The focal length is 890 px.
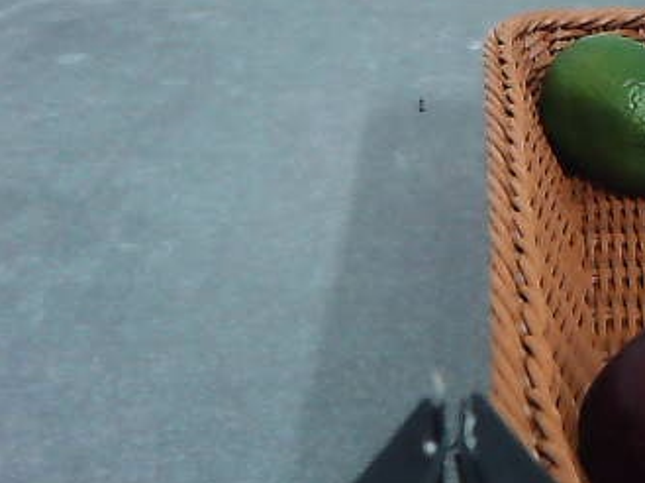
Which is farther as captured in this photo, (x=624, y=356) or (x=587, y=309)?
(x=587, y=309)

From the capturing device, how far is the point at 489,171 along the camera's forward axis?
0.285 meters

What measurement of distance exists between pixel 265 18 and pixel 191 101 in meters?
0.122

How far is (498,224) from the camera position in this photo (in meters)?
0.255

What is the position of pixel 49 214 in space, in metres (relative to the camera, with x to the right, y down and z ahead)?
(-0.116, -0.012, 0.408)

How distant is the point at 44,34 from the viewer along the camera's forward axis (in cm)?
59.1

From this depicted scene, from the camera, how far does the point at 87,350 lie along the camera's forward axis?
12.99 inches

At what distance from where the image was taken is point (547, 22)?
0.383 meters

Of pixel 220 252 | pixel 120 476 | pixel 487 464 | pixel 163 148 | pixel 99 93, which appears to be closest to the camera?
pixel 487 464

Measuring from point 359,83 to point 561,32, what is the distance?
0.140 meters

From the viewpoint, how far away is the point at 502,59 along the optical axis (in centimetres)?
35.3

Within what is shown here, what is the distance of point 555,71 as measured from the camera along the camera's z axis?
35.6cm

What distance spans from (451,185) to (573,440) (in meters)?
0.194

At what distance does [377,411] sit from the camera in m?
0.289

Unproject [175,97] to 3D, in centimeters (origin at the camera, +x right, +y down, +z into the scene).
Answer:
(-7.8, -7.8, 49.7)

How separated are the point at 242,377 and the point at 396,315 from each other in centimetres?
5.9

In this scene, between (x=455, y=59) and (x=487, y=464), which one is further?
(x=455, y=59)

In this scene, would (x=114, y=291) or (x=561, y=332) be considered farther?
(x=114, y=291)

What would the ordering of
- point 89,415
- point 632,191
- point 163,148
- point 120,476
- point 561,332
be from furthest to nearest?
point 163,148
point 632,191
point 89,415
point 120,476
point 561,332

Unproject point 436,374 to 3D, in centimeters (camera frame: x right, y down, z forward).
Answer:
(3.8, 4.4, 29.7)

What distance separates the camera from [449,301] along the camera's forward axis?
0.329 meters

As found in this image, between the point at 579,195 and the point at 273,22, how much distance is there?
292mm

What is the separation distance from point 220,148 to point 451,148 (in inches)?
4.43
